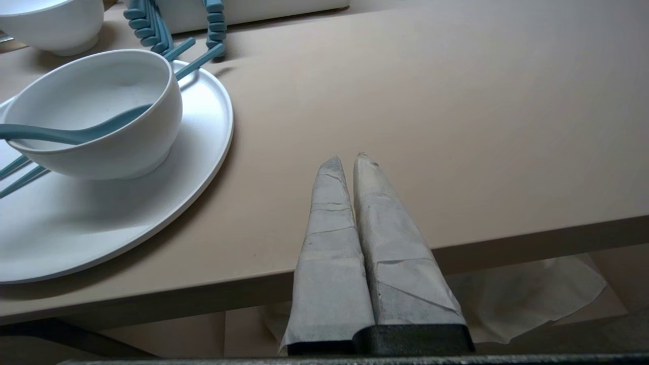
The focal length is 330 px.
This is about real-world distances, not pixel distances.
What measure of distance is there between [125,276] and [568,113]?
1.113 feet

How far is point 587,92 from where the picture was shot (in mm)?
276

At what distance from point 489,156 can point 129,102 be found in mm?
282

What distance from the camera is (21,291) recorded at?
19.3 centimetres

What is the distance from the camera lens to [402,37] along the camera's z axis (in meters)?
0.34

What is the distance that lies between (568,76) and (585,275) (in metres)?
0.50

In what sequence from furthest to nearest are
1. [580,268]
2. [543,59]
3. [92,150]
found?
[580,268]
[543,59]
[92,150]

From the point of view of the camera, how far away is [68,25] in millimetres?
349

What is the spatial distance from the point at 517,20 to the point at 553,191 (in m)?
0.23

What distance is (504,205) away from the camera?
206 millimetres

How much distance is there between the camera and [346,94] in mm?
281

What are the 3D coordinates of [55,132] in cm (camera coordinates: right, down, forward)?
(-17.6, -3.3, 21.0)

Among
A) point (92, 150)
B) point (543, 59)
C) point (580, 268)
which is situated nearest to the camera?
point (92, 150)

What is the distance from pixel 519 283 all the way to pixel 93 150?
0.68m

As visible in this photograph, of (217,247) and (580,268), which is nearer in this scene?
(217,247)

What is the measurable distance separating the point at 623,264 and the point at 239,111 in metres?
0.70

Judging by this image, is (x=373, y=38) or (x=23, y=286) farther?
(x=373, y=38)

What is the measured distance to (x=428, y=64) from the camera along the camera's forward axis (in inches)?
11.93

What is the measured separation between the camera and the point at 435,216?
20.3 cm

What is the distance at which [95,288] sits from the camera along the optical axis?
0.621ft

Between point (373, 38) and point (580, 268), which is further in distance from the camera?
point (580, 268)

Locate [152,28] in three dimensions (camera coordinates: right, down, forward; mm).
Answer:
(-179, -160, 334)

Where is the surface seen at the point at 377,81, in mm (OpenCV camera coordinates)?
(46, -91, 290)
